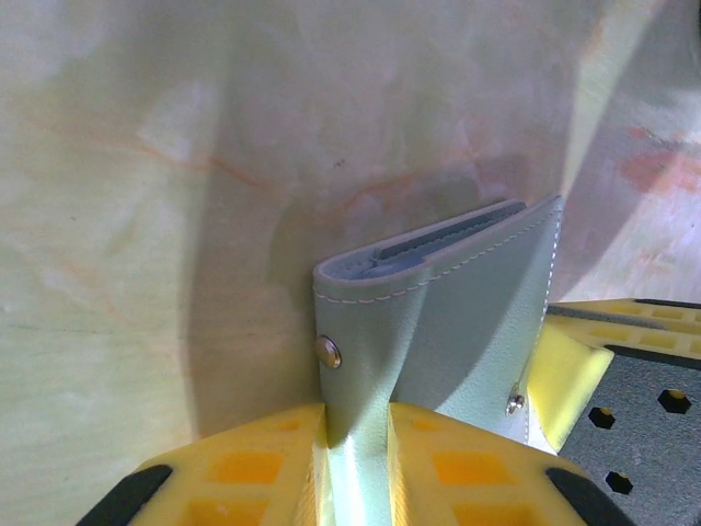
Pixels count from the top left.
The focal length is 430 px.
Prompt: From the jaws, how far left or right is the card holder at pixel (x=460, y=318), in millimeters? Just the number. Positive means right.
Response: +24

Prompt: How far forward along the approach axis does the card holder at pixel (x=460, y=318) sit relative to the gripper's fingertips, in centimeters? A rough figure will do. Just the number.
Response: 1

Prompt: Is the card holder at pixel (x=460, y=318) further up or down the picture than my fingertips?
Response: up

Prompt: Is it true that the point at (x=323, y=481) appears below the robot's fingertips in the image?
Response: yes

